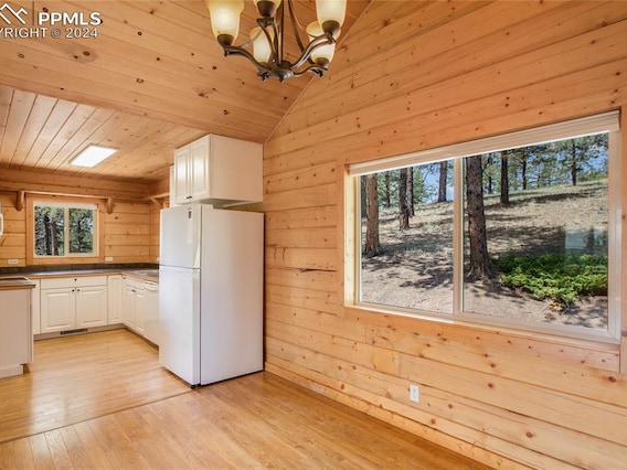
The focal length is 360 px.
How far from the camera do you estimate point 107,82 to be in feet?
8.79

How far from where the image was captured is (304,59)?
5.25ft

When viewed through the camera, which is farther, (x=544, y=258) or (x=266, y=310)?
(x=266, y=310)

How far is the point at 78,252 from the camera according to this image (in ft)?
19.0

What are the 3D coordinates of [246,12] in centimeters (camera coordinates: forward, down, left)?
(254, -158, 47)

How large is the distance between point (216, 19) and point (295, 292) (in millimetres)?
2445

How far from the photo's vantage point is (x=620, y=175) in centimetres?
171

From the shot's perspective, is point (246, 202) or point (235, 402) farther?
point (246, 202)

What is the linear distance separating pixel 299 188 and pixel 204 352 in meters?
1.78

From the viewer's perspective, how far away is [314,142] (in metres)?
3.29

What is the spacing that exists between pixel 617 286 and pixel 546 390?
64 cm

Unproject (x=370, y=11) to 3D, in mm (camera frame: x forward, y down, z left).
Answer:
(2866, -1792, -456)

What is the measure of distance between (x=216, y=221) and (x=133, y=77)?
4.44 feet

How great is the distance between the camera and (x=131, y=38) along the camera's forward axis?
2.43 meters

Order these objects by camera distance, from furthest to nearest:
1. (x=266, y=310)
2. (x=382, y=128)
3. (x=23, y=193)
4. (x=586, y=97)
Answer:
(x=23, y=193) → (x=266, y=310) → (x=382, y=128) → (x=586, y=97)

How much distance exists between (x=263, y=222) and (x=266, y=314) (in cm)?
99

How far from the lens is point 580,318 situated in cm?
191

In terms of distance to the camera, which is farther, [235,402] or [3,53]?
[235,402]

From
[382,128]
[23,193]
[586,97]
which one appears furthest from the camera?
[23,193]

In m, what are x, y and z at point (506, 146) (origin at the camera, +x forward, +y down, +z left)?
(2.10, -0.52, -1.14)

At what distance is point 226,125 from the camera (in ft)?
11.4

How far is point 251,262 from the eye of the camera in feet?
12.1

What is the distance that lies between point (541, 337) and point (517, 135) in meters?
1.14
